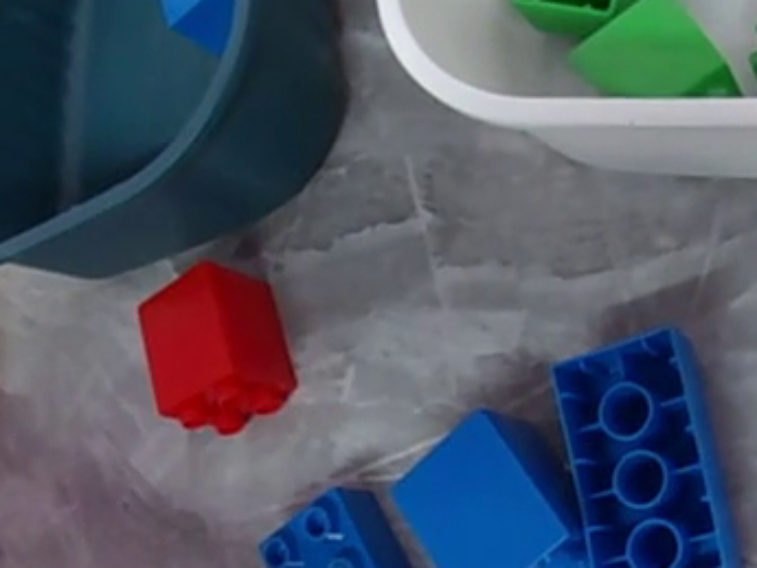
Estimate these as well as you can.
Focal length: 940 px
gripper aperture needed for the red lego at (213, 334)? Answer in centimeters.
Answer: 4.3cm
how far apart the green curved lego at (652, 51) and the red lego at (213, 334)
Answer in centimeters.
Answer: 14.5cm
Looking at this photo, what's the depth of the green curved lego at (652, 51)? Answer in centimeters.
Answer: 20.4cm
